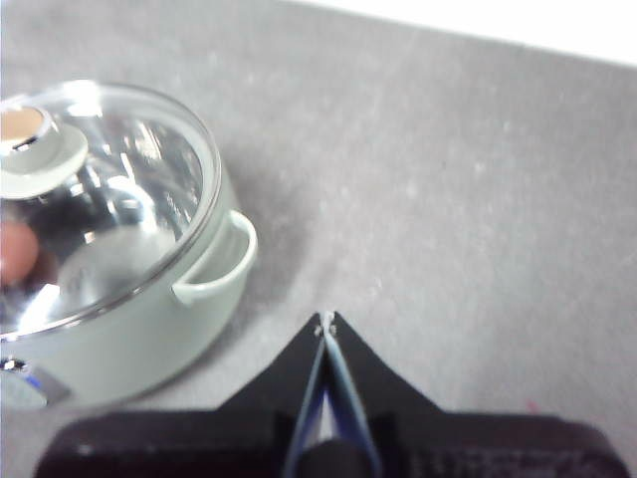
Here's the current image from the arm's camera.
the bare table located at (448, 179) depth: 50.9 centimetres
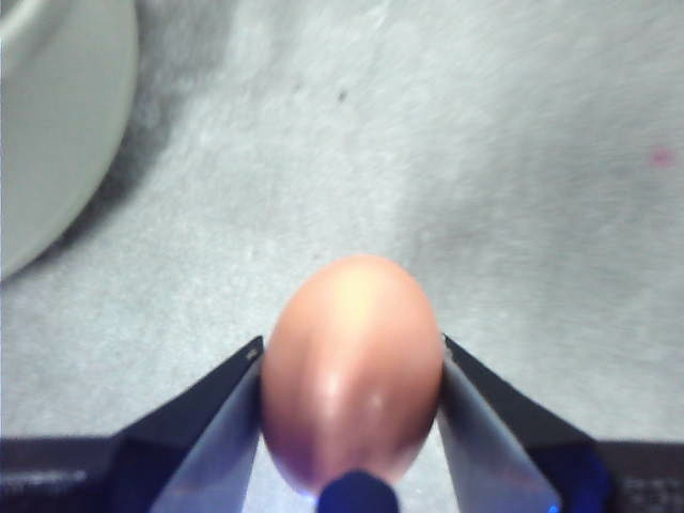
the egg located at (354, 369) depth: 9.8 centimetres
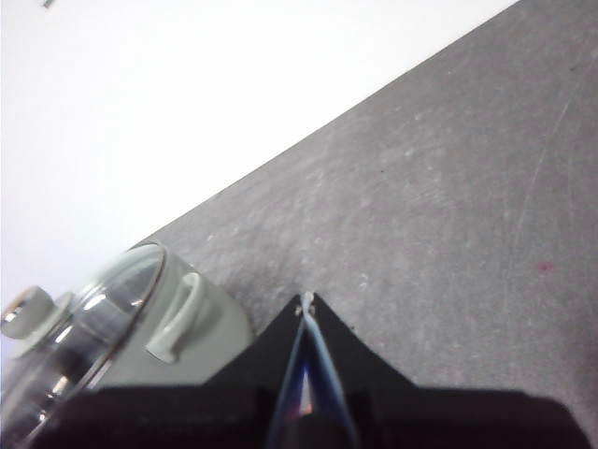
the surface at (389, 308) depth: 35.9 centimetres
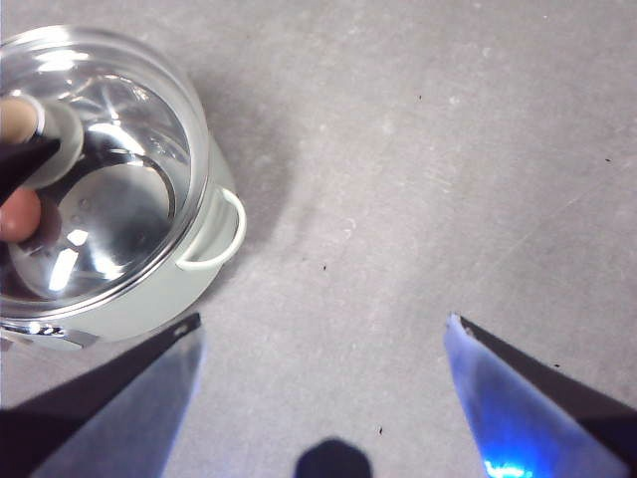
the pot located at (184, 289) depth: 39.0 centimetres
